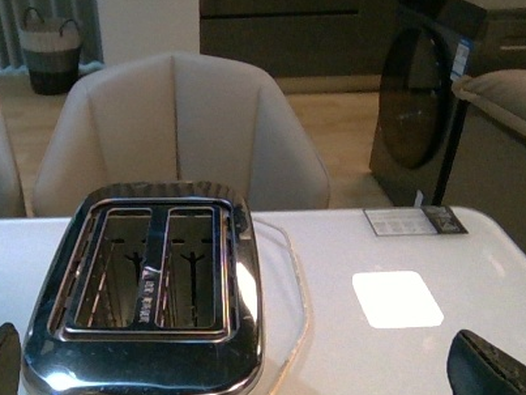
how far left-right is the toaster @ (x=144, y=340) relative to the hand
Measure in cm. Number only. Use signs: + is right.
-3.7
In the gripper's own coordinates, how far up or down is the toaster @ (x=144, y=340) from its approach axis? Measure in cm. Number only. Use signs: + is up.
-14.7
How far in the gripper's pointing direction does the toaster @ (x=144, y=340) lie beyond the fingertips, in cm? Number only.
16.3
